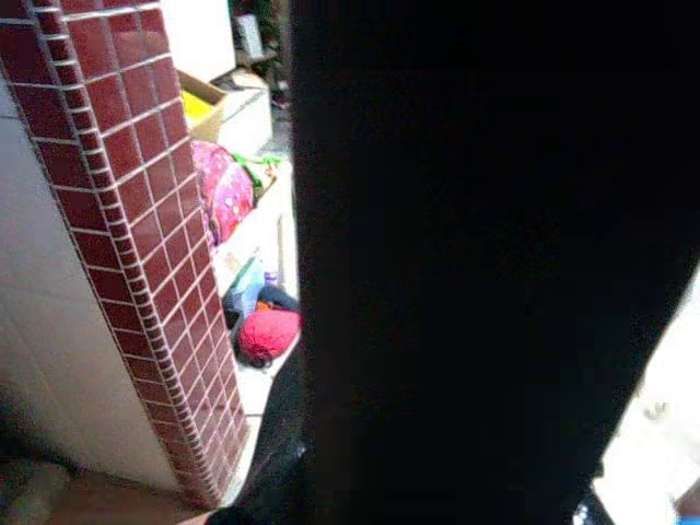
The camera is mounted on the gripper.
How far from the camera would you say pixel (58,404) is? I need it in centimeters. The camera is 76 cm from pixel (58,404).
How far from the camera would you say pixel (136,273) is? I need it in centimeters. The camera is 51 cm from pixel (136,273).
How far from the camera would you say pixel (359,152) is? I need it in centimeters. The camera is 6 cm from pixel (359,152).
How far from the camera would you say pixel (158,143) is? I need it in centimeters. The camera is 51 cm from pixel (158,143).
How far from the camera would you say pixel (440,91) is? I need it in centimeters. The camera is 5 cm from pixel (440,91).
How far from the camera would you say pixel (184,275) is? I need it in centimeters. The camera is 62 cm from pixel (184,275).
